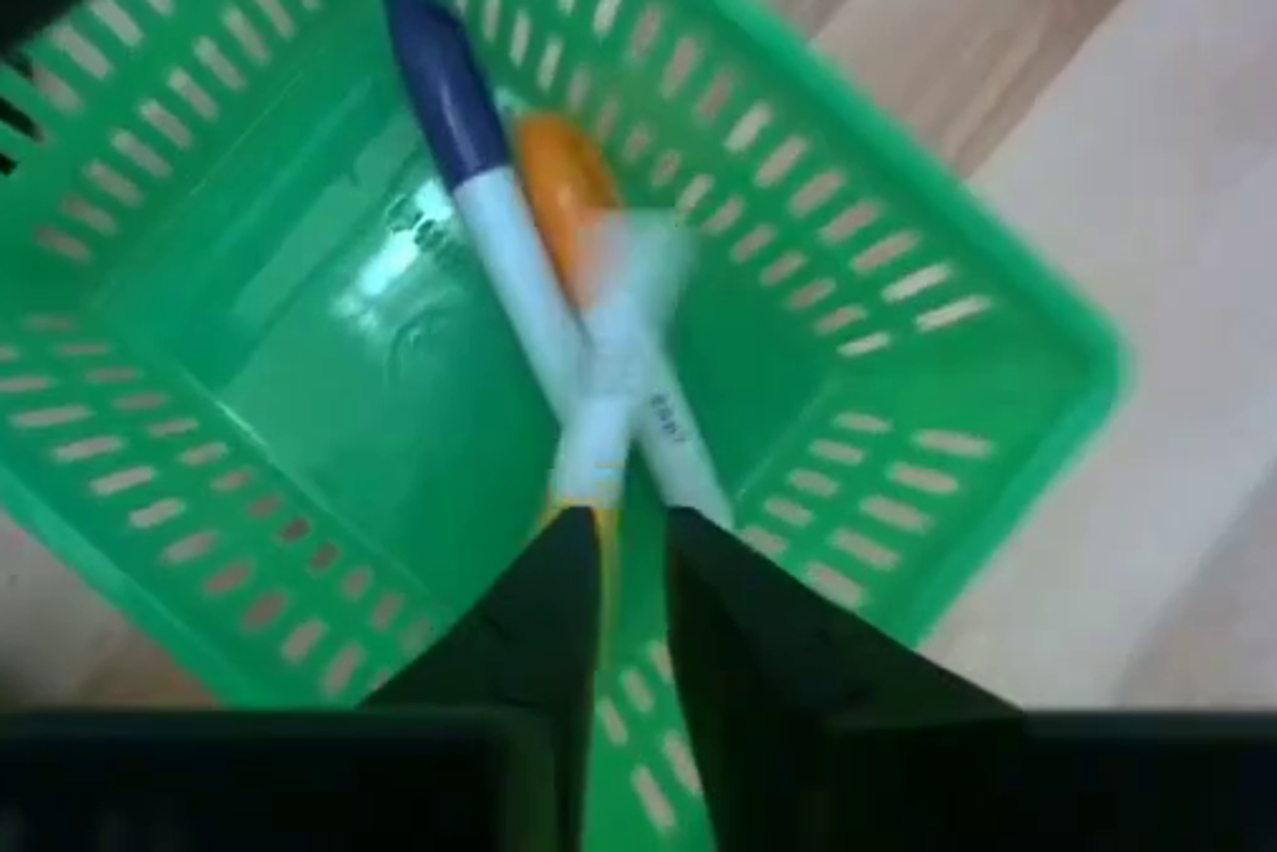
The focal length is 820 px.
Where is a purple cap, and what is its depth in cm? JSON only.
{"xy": [449, 97], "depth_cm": 14.1}
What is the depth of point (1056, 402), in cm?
11.3
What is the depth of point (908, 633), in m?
0.11
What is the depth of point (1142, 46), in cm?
16.9
